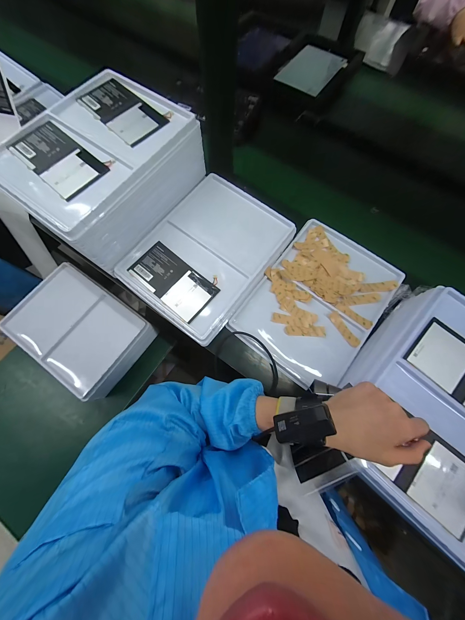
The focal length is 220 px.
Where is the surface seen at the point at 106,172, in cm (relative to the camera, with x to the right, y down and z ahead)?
(-22.0, -24.0, 37.6)

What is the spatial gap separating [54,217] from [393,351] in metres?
0.581

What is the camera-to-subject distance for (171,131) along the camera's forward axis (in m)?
0.397

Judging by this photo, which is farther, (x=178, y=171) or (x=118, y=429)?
(x=178, y=171)

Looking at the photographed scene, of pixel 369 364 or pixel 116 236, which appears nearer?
pixel 369 364

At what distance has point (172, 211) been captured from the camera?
48.1 cm

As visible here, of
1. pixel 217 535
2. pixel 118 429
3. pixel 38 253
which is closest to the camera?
pixel 217 535

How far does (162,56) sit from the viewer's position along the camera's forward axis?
1.060 meters

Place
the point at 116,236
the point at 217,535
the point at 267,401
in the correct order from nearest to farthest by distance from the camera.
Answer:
1. the point at 217,535
2. the point at 267,401
3. the point at 116,236

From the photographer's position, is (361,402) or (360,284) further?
(360,284)

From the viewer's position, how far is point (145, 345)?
2.123ft

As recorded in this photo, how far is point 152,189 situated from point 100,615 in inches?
19.98

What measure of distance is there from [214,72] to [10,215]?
56.3 cm

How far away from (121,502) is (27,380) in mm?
710

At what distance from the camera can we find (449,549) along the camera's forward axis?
0.265m

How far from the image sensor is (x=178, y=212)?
1.579 feet

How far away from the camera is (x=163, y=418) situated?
11.02 inches

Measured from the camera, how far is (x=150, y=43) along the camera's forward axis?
1.026m

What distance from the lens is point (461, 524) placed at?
0.276 metres

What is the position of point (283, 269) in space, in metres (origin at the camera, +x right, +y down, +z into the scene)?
(0.111, -0.088, 0.470)

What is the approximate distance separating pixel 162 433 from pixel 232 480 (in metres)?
0.106

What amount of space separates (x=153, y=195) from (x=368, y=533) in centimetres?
119.7

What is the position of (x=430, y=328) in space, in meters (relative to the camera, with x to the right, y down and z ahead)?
(0.322, 0.029, 0.350)
